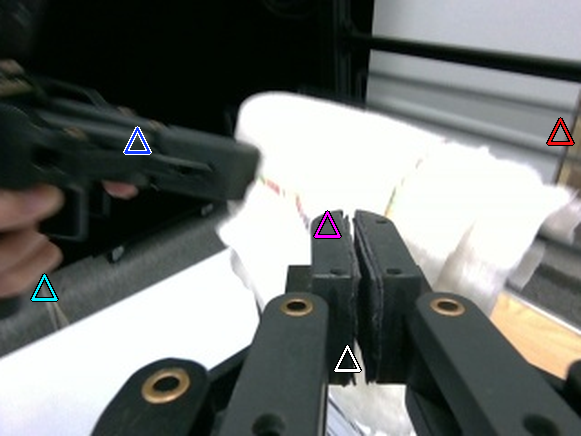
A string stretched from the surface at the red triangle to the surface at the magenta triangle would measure 135.3 centimetres.
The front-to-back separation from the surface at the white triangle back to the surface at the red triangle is 107.0 centimetres.
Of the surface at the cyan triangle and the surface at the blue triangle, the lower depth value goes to the surface at the blue triangle.
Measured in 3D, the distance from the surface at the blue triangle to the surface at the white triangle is 12.6 centimetres.
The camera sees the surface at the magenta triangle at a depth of 10.3 centimetres.
